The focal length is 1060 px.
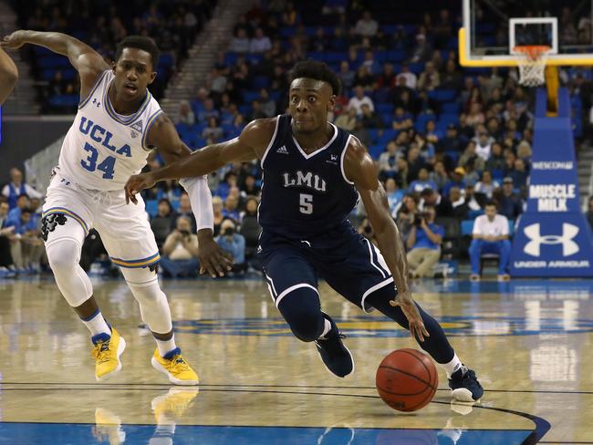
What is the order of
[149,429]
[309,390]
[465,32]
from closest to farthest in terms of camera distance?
[149,429]
[309,390]
[465,32]

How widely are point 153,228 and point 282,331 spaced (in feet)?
25.4

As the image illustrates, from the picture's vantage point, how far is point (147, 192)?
19.6m

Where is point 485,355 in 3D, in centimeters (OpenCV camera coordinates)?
(138, 97, 778)

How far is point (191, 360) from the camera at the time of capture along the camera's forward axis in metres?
7.64

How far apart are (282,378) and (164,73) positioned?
17980mm

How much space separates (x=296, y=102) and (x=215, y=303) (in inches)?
267

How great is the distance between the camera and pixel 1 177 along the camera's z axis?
74.1ft

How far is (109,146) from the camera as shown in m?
6.54

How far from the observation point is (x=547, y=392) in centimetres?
616

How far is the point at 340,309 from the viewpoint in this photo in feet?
38.2

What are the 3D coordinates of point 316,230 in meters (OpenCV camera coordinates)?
(0.11, 0.04, 6.14)

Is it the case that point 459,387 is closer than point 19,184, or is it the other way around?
point 459,387

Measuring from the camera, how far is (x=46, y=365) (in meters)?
7.44

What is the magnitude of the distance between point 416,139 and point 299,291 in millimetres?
13021

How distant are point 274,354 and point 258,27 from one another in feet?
56.4

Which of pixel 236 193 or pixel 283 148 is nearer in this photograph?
pixel 283 148

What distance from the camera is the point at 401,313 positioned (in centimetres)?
586

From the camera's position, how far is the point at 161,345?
6.71 metres

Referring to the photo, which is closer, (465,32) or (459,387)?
(459,387)

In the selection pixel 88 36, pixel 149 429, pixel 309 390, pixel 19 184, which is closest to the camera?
pixel 149 429

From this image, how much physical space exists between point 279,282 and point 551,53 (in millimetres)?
9865

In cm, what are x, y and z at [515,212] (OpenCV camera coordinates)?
(346, -15, 1681)
